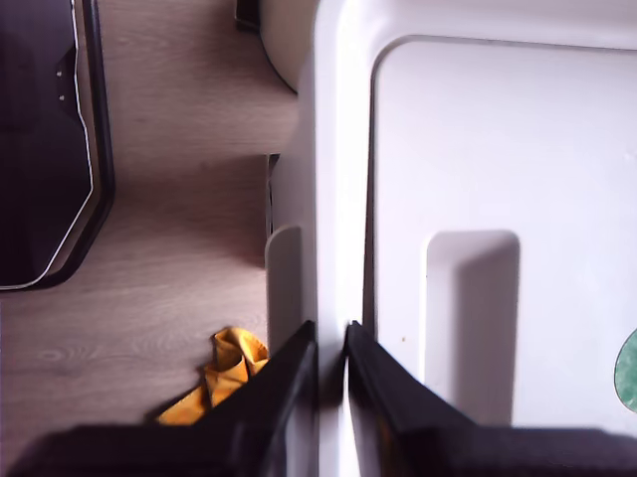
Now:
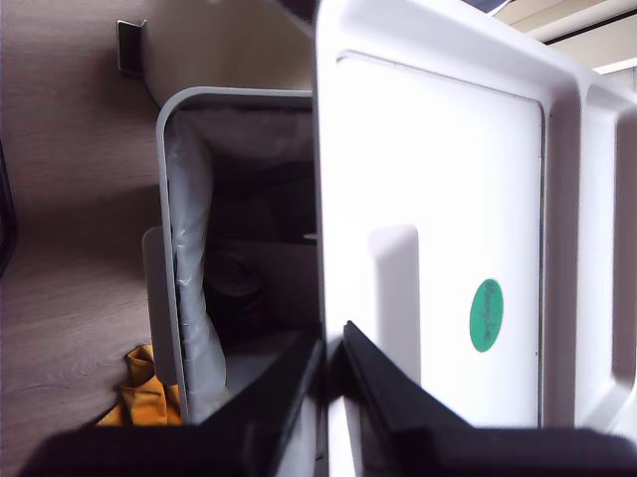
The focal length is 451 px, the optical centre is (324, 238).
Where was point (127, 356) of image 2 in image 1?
[214, 337]
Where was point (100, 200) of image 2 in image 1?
[201, 166]
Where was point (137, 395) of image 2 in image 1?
[220, 380]
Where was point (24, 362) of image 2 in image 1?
[111, 329]
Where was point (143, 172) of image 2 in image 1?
[250, 139]
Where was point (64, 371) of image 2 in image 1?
[149, 343]
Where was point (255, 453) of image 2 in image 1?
on the gripper
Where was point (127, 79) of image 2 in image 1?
[242, 33]
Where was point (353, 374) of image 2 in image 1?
on the gripper
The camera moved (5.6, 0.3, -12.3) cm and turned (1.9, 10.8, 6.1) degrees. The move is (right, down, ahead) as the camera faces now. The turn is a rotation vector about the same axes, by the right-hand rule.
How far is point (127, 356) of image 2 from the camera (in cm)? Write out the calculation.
Match in image 1: (214, 337)
Lens distortion: small
Corrected for the turn = (214, 337) rotated by (-1.9, -10.8, -6.1) degrees = (130, 377)
Disparity in y = 377 - 356 = 21 px
Pixels from centre = 377 - 238 = 139 px
Depth = (focal length × move down - pixels from centre × move ahead) / disparity = (451 × 0.3 - 139 × (-12.3)) / 21 = (135.3 - (-1709.7)) / 21 = 1845 / 21 = 87.9 cm
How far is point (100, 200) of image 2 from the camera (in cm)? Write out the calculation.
Match in image 1: (201, 166)
Lens distortion: small
Corrected for the turn = (201, 166) rotated by (-1.9, -10.8, -6.1) degrees = (98, 196)
Disparity in y = 196 - 200 = -4 px, too small to triangulate
Estimated depth ≈ 84.1 cm
